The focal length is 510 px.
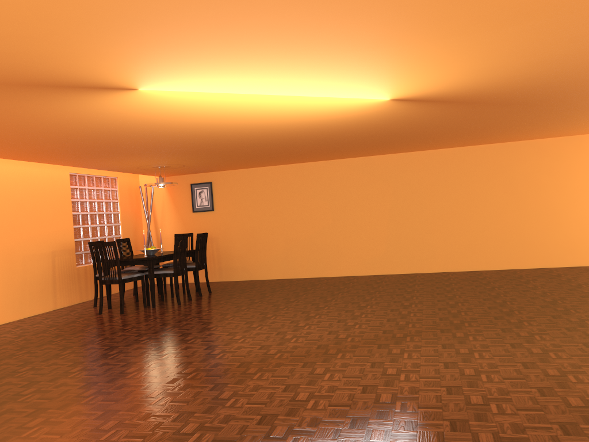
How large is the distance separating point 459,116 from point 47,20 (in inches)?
143

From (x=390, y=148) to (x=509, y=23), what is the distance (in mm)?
4283

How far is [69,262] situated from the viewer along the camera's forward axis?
6.56 metres

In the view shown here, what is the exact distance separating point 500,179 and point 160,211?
16.8ft

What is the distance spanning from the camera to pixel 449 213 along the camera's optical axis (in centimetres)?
709

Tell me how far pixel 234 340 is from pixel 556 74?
9.59ft

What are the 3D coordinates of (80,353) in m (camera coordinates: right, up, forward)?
(-1.63, -1.01, 3.90)

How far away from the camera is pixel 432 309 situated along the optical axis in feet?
15.0

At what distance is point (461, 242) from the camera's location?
23.2 ft

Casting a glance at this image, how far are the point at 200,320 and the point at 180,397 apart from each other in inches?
84.7

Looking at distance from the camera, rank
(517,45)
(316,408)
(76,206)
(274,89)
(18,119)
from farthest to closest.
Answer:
(76,206)
(18,119)
(274,89)
(517,45)
(316,408)

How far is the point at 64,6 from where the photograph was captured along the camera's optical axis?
179 cm

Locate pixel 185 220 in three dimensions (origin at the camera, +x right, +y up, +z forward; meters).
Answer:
(-1.73, 0.01, 8.11)

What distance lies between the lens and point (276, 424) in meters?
2.27

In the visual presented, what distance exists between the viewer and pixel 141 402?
2698mm

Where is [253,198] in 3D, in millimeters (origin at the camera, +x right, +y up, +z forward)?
(-620, 339, 7804)

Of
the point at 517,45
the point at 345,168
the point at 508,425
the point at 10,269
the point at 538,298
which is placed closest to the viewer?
the point at 508,425

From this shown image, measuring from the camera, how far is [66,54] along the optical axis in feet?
7.47

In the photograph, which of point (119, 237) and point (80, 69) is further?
point (119, 237)

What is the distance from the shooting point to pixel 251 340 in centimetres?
390

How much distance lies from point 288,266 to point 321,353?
4305 millimetres

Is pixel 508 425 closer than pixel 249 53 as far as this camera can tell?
Yes

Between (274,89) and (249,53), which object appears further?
(274,89)
